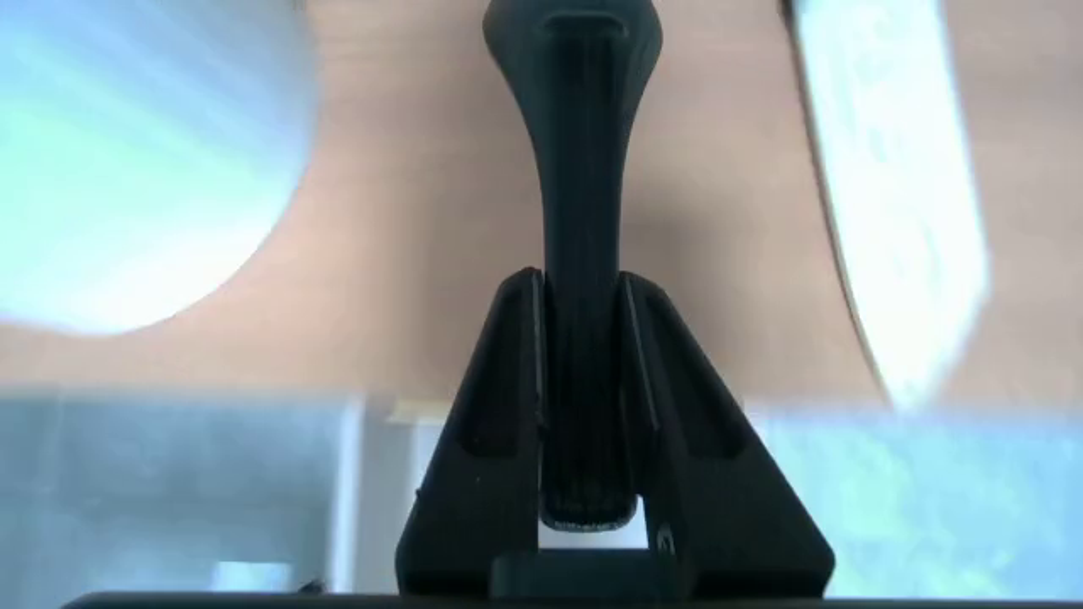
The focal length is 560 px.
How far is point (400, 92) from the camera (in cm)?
24.4
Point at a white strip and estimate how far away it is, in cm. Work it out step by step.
Position in the image: (889, 202)
Edge pixels: (824, 209), (974, 178)
Size in the image = √((974 − 824)² + (209 − 178)²) = 153 px
Physical size ≈ 5.9 cm
Depth = focal length × physical size / size in the image = 560 × 5.9 / 153 = 21.6 cm
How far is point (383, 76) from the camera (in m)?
0.25
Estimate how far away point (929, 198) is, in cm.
20.1
